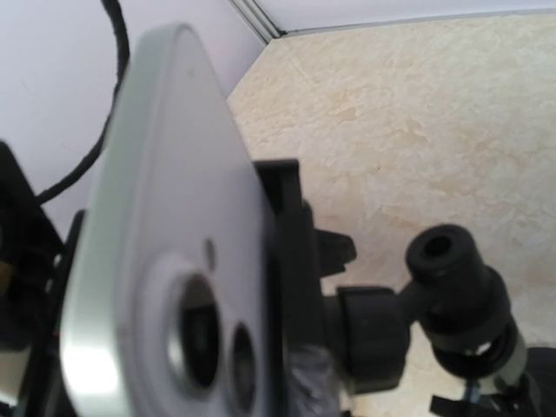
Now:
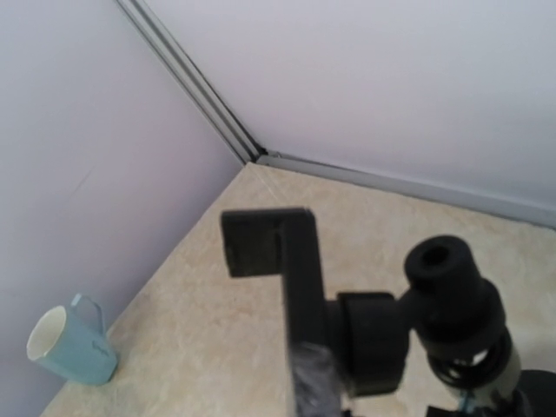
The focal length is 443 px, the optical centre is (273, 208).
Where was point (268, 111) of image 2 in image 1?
out of view
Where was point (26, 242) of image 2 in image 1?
[93, 109]
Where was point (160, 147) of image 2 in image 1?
[197, 30]
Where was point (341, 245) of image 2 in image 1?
[359, 64]
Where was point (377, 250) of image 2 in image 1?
[387, 59]
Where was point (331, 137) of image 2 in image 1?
out of view
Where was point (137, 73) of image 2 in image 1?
out of view
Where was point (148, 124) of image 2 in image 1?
[186, 10]
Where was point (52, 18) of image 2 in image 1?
out of view
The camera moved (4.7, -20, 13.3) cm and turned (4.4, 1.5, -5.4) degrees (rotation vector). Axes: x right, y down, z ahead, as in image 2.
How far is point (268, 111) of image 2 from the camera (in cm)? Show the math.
Same point in image 1: out of view, so can't triangulate
Depth by eye ≈ 67.3 cm
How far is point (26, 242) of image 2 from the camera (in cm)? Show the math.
Same point in image 1: (93, 109)
Lens distortion: too large to triangulate
Depth by eye ≈ 61.0 cm
